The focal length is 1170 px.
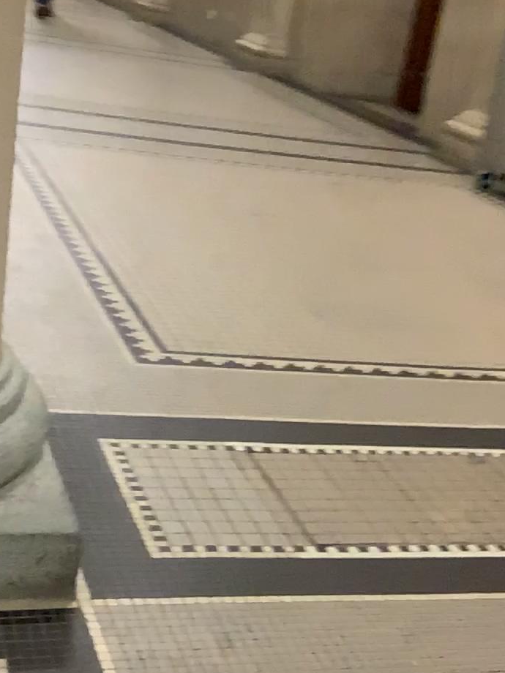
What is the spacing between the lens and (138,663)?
5.13 feet

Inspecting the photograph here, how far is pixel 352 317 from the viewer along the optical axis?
341 cm

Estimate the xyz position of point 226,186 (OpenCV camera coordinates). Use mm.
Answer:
(-108, -622, 4914)

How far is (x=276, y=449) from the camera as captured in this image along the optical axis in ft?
7.80

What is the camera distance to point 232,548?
6.35 ft

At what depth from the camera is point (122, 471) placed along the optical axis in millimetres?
2154

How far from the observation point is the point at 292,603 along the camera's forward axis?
1.79 m

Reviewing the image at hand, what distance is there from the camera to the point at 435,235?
15.7 feet

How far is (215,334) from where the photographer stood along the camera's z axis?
304 centimetres

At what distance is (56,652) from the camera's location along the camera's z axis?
5.12ft
